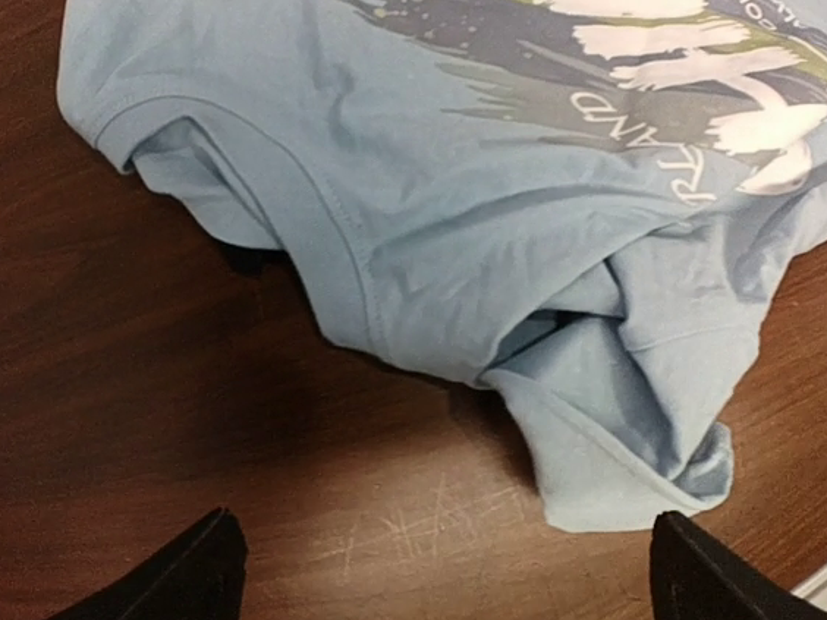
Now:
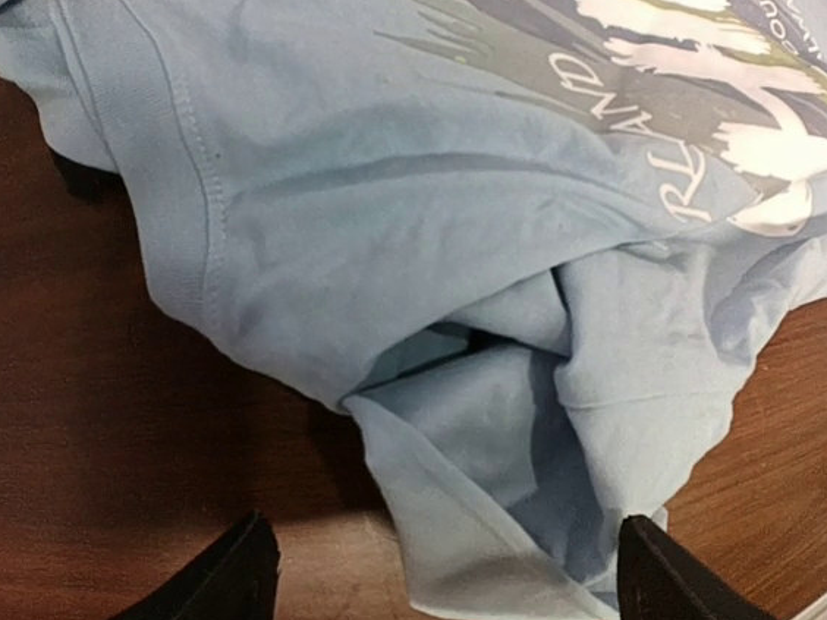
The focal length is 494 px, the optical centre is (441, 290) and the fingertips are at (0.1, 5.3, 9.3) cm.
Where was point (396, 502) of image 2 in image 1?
[533, 434]
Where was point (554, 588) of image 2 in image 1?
[649, 485]
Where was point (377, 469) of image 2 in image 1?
[517, 413]
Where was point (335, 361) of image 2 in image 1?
[475, 349]
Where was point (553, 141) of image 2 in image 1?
[587, 168]
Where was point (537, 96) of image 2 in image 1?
[569, 133]
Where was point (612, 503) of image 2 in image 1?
[675, 413]
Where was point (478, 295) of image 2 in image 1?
[560, 286]
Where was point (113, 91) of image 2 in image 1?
[271, 193]
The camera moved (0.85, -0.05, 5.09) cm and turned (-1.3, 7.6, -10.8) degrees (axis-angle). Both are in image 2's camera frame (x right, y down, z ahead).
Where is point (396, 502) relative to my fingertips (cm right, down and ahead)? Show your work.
In image 1: (533, 434)
Lens distortion: small
Without the rotation = (533, 434) rotated by (1.3, -7.6, 10.8) degrees = (440, 429)
Parallax in y = 429 - 502 = -73 px
Pixels from centre = 429 - 290 = 139 px
Depth = (focal length * move down - pixels from centre * move ahead) / parallax = (494 * (-0.05) - 139 * 5.09) / (-73) = (-24.7 - 707.51) / (-73) = -732.21 / (-73) = 10.0 cm
Right of the camera: about -1.0 cm
Down from the camera: about 4.6 cm
From the fingertips = (right, down, depth) - fingertips = (-1.0, 4.6, 10.0) - (0.1, 5.3, 9.3) = (-1.1, -0.7, 0.7) cm
Between the fingers? maybe
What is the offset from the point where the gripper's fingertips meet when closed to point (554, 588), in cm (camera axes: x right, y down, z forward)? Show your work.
In image 1: (649, 485)
Lens distortion: too large to triangulate
Depth: about 9.8 cm
Right of the camera: about 2.6 cm
Down from the camera: about 6.9 cm
From the fingertips = (right, down, depth) - fingertips = (2.6, 6.9, 9.8) - (0.1, 5.3, 9.3) = (2.5, 1.6, 0.5) cm
Between the fingers? maybe
